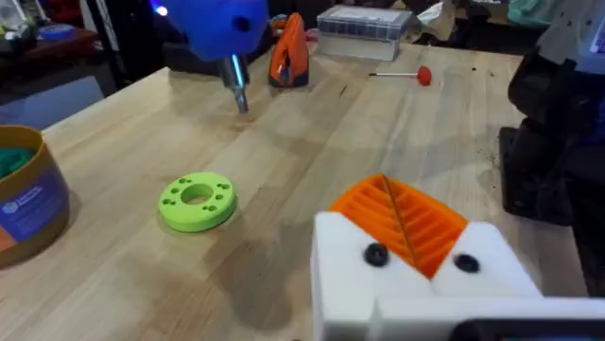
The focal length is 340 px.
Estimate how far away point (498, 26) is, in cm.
124.5
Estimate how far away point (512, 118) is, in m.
0.578
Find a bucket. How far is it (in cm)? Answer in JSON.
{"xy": [27, 205], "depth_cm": 33.3}
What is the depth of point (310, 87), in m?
0.690
